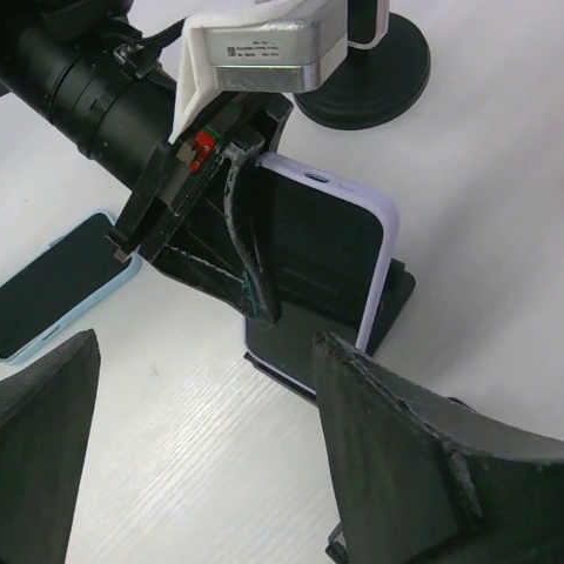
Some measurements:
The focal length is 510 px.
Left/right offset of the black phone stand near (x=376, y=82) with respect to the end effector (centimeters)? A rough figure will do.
Right 13 cm
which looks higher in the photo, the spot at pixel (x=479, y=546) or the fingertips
The fingertips
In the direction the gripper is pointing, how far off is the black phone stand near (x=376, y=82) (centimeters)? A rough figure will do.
30 cm
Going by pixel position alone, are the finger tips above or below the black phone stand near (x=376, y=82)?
Below
